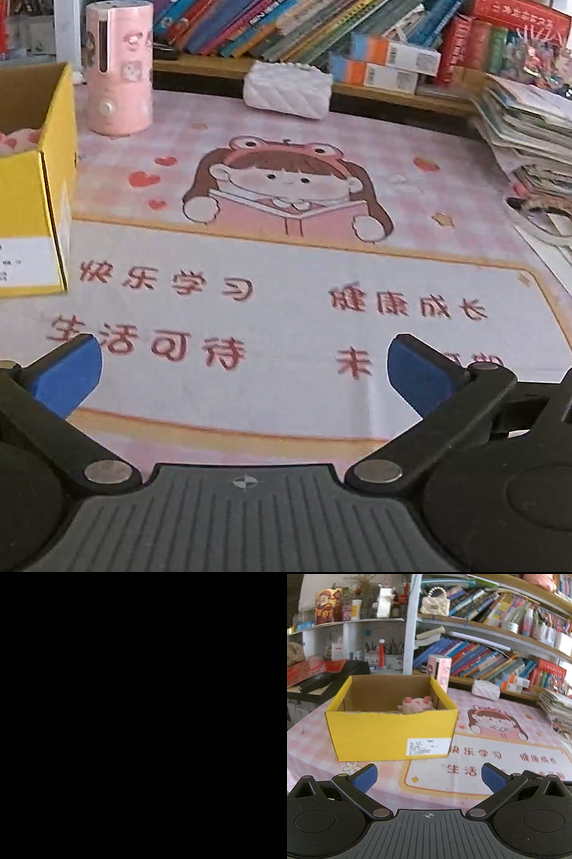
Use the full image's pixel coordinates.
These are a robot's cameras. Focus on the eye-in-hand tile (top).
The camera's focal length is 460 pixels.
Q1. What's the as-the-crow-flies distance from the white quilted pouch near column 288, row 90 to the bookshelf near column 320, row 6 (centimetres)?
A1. Roughly 20.0 cm

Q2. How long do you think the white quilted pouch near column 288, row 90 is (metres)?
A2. Roughly 0.126 m

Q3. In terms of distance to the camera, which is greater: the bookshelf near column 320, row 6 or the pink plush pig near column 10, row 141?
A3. The bookshelf

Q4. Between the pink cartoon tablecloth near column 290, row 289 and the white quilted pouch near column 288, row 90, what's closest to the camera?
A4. The pink cartoon tablecloth

